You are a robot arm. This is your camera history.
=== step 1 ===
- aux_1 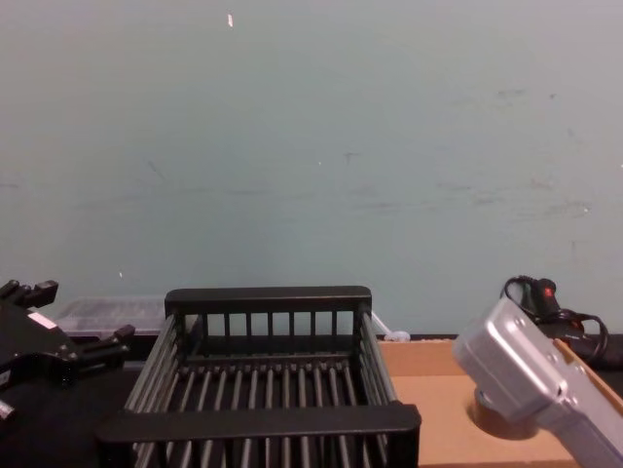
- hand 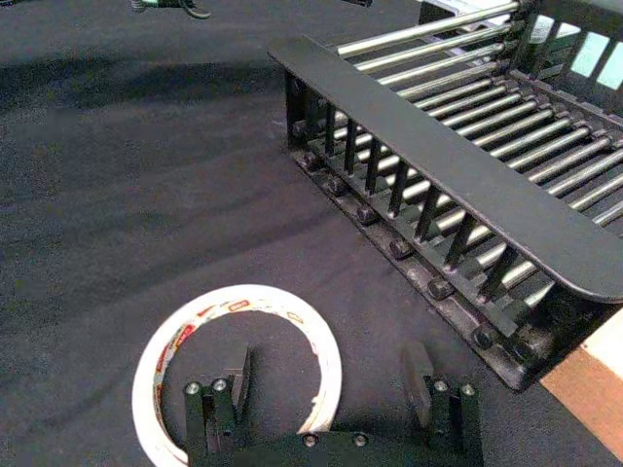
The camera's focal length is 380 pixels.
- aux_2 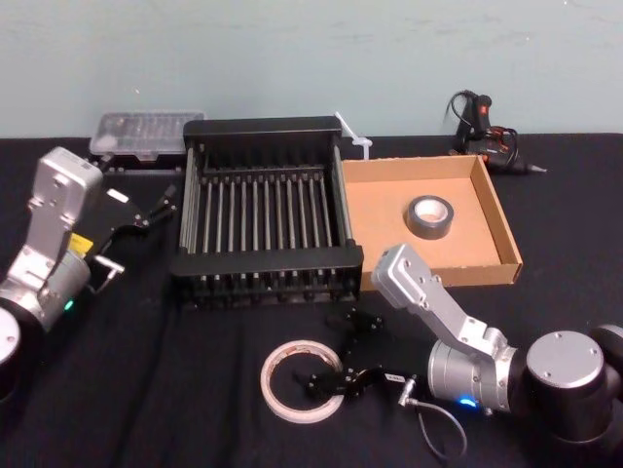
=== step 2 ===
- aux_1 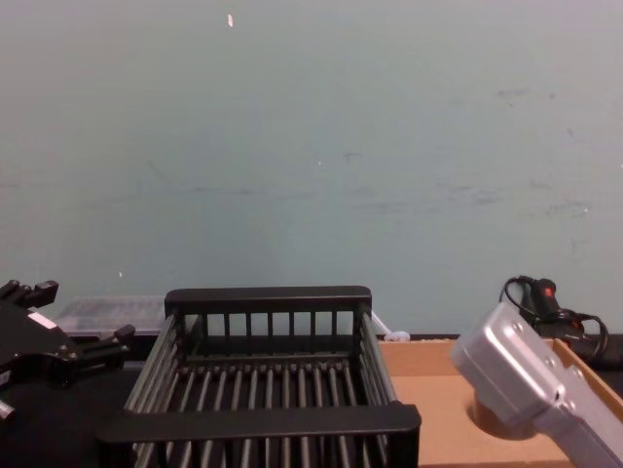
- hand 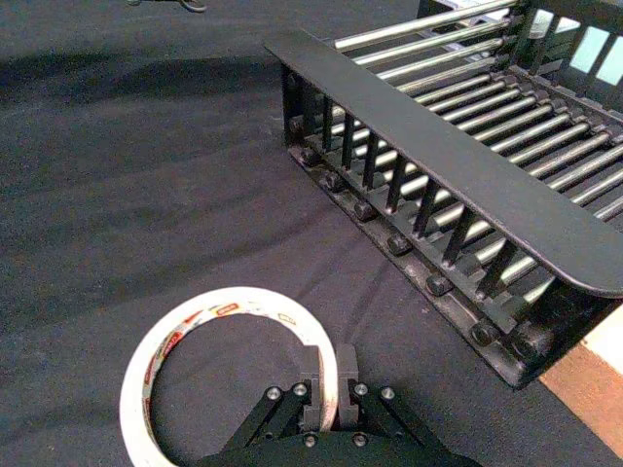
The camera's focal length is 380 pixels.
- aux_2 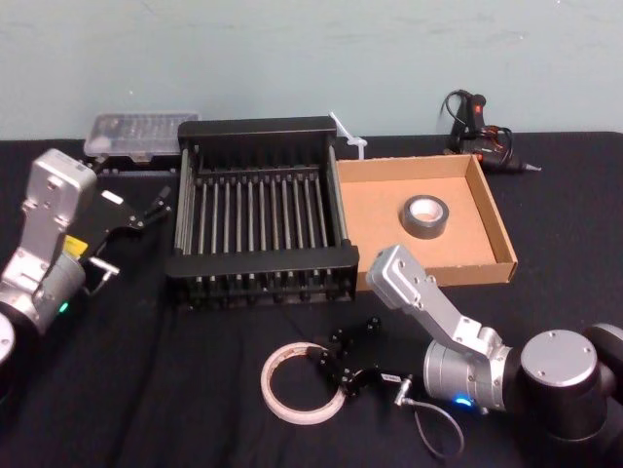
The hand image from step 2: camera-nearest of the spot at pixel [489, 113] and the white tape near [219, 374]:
the white tape near [219, 374]
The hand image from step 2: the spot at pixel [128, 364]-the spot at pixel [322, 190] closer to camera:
the spot at pixel [128, 364]
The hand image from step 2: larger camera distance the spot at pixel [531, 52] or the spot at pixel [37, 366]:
the spot at pixel [531, 52]
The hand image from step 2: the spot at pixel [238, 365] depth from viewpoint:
0.18 metres
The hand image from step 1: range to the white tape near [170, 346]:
0.18 metres
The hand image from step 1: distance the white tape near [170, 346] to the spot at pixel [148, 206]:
0.12 metres
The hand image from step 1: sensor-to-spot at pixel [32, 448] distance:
0.16 metres
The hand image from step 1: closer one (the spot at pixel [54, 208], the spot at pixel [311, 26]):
the spot at pixel [54, 208]
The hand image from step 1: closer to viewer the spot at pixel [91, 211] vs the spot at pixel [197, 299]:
the spot at pixel [197, 299]
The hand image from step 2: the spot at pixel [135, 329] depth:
0.19 metres
